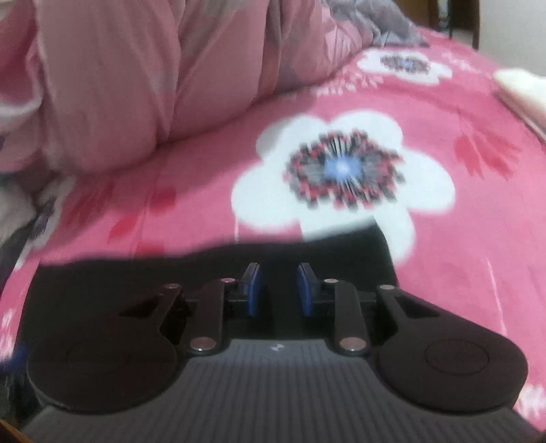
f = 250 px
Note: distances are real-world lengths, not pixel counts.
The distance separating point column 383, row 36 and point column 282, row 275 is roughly 26 inches.
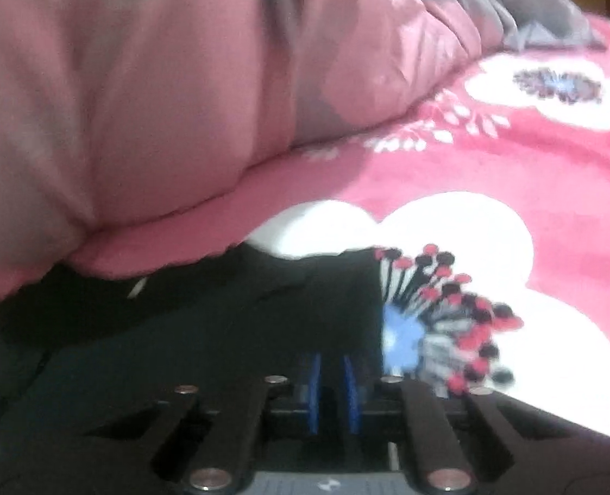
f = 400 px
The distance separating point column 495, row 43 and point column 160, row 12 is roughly 18 inches.
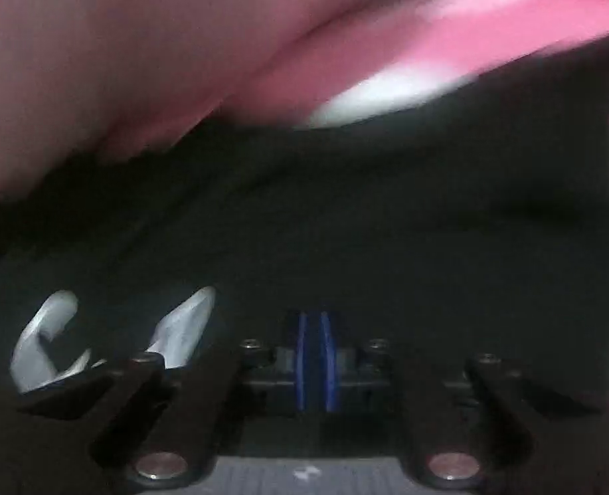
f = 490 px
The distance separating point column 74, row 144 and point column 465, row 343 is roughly 11 inches.
